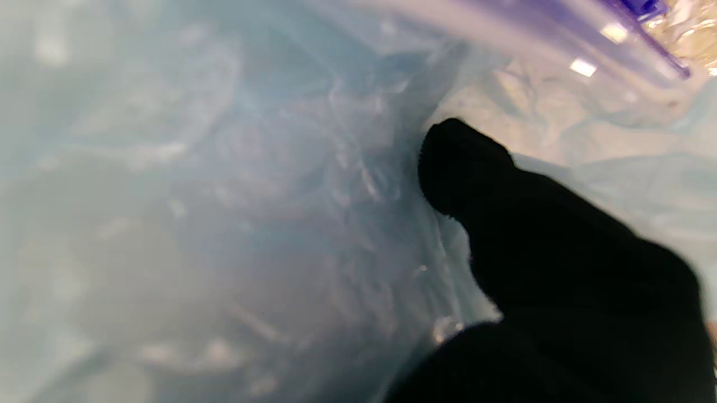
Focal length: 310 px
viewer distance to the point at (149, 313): 7 centimeters
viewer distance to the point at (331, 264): 9 centimeters
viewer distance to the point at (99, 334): 6 centimeters
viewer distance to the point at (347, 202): 9 centimeters
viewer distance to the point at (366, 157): 10 centimeters
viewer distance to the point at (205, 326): 7 centimeters
